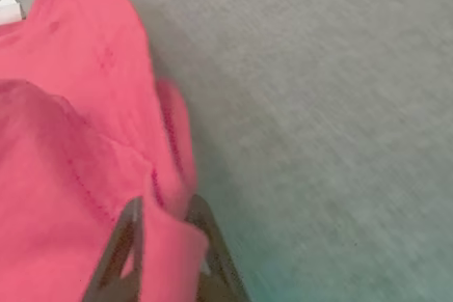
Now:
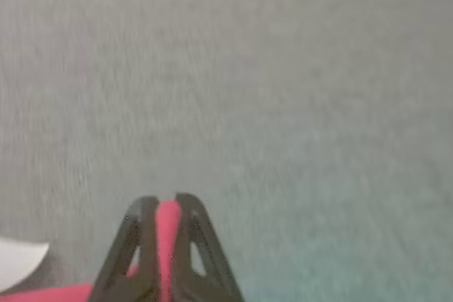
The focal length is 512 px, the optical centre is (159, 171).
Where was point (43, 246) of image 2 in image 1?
hidden
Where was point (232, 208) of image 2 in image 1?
[225, 20]
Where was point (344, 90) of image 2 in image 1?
out of view
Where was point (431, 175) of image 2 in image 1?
out of view
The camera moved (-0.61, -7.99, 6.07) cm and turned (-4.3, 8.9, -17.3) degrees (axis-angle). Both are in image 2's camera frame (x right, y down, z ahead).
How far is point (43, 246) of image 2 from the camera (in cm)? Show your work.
Match in image 1: hidden, so can't triangulate
Depth by eye ≈ 13.2 cm
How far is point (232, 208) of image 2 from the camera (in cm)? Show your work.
Match in image 1: (225, 20)
Lens distortion: small
Corrected for the turn = (225, 20) rotated by (4.3, -8.9, 17.3) degrees = (195, -5)
Parallax in y = -5 - 208 = -213 px
Pixels from centre = -5 - 171 = -176 px
Depth = (focal length * move down - pixels from centre * move ahead) / parallax = (512 * (-7.99) - (-176) * 6.07) / (-213) = (-4090.88 - (-1068.32)) / (-213) = -3022.56 / (-213) = 14.2 cm
